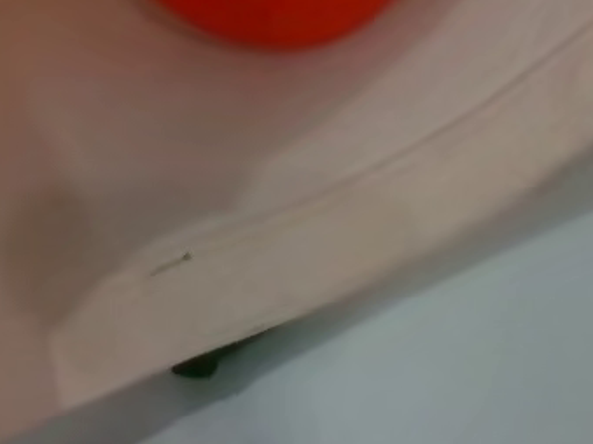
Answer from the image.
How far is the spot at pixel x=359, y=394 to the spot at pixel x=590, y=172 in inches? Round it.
4
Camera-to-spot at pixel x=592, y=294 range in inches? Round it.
13
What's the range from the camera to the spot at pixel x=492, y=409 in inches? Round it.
12
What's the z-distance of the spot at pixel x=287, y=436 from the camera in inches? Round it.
12
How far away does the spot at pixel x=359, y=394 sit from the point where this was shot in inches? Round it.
12
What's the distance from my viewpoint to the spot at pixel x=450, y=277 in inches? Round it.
13
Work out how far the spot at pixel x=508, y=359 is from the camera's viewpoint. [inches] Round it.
12
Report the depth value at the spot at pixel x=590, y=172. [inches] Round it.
13
